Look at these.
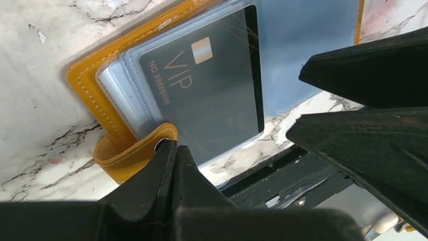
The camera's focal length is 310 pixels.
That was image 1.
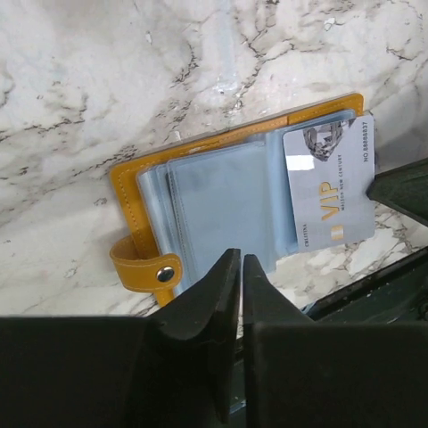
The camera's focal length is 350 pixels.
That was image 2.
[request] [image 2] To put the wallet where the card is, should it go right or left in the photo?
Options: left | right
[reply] right
